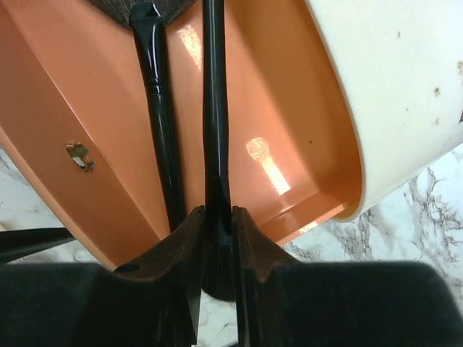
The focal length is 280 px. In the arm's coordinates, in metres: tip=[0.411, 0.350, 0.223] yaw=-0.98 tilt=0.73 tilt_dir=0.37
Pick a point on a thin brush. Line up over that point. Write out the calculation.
Thin brush: at (215, 227)
Spot straight below the gripper: (222, 212)
Gap right in the image ≈ -0.005 m
Gap up in the image ≈ -0.002 m
Image right, in the arm's axes = (cos(yaw), sin(yaw)) = (cos(-0.98), sin(-0.98)) = (0.557, -0.830)
Image up, in the arm's axes = (-sin(yaw), cos(yaw)) = (0.830, 0.557)
Move = gap right × image right + gap up × image up = -0.005 × (0.557, -0.830) + (-0.002) × (0.830, 0.557) = (-0.004, 0.003) m
New position = tip + move = (0.411, 0.350) + (-0.004, 0.003) = (0.407, 0.353) m
Length of the move = √((-0.004)² + 0.003²) = 0.005 m
Lined up before the move (within 0.02 m)? 0.005 < 0.02, so yes
